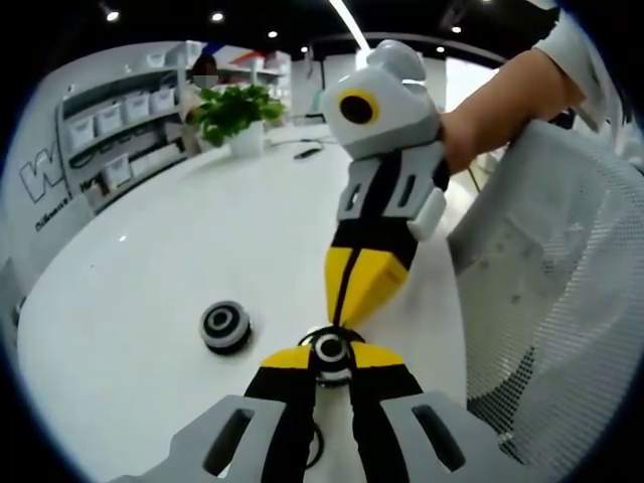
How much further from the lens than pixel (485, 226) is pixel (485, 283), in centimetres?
89.6 centimetres
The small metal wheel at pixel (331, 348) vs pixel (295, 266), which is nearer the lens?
the small metal wheel at pixel (331, 348)
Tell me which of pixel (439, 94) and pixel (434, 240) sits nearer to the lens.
pixel (434, 240)
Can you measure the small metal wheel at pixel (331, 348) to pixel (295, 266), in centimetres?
10.4 centimetres
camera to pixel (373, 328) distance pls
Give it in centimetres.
15.2 centimetres
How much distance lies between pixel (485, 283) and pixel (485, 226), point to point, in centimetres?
124.8 centimetres
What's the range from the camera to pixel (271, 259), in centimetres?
22.4 centimetres
